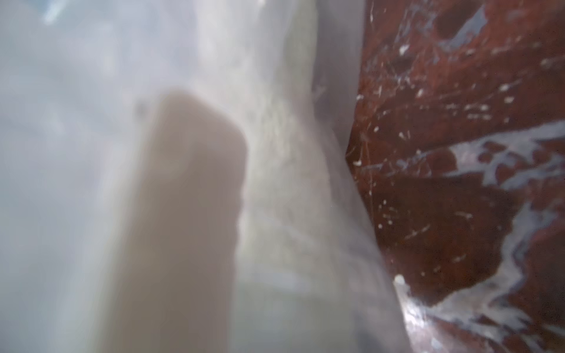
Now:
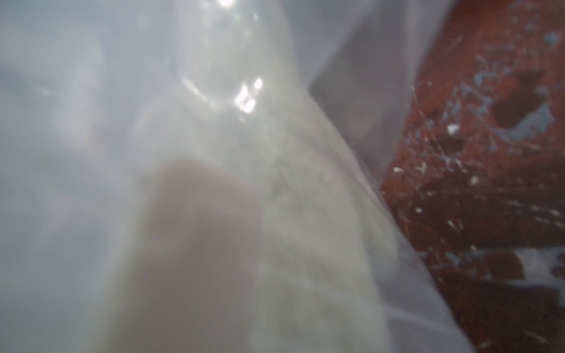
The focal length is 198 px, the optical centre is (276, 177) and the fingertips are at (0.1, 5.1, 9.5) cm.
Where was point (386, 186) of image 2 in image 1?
[351, 114]
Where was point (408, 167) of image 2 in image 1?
[367, 93]
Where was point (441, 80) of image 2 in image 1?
[394, 5]
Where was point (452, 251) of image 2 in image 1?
[402, 158]
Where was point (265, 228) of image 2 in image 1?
[249, 166]
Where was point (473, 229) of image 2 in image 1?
[418, 136]
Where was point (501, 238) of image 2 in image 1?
[440, 138]
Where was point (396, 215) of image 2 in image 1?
[358, 137]
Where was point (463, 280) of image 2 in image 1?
[410, 180]
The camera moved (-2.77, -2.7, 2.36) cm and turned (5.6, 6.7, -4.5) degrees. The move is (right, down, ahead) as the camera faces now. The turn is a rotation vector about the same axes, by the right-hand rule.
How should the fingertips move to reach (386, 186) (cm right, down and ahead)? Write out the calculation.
Match in image 1: (351, 114)
Lens distortion: small
Corrected for the turn = (351, 114) rotated by (-5.6, -6.7, 4.5) degrees = (328, 141)
Parallax in x = 328 - 386 = -58 px
Pixels from centre = 328 - 276 = 52 px
Depth = (focal length · move right - pixels from centre · move ahead) / parallax = (198 · (-2.77) - 52 · 2.36) / (-58) = (-548.46 - 122.72) / (-58) = -671.18 / (-58) = 11.6 cm
Right of the camera = (x - centre x) · depth / focal length = (386 - 276) · 11.6 / 198 = 6.4 cm
Down from the camera = (y - centre y) · depth / focal length = (186 - 177) · 11.6 / 198 = 0.5 cm
Offset = (right, down, depth) - fingertips = (6.4, 0.5, 11.6) - (0.1, 5.1, 9.5) = (6.3, -4.6, 2.1) cm
Would the fingertips close on that exact spot? no
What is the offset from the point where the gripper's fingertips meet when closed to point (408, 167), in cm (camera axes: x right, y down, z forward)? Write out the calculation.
Match in image 1: (367, 93)
Lens distortion: small
Corrected for the turn = (367, 93) rotated by (-5.6, -6.7, 4.5) degrees = (343, 124)
Parallax in x = 343 - 408 = -65 px
Pixels from centre = 343 - 276 = 67 px
Depth = (focal length · move right - pixels from centre · move ahead) / parallax = (198 · (-2.77) - 67 · 2.36) / (-65) = (-548.46 - 158.12) / (-65) = -706.58 / (-65) = 10.9 cm
Right of the camera = (x - centre x) · depth / focal length = (408 - 276) · 10.9 / 198 = 7.3 cm
Down from the camera = (y - centre y) · depth / focal length = (167 - 177) · 10.9 / 198 = -0.6 cm
Offset = (right, down, depth) - fingertips = (7.3, -0.6, 10.9) - (0.1, 5.1, 9.5) = (7.2, -5.7, 1.4) cm
Would the fingertips close on that exact spot? no
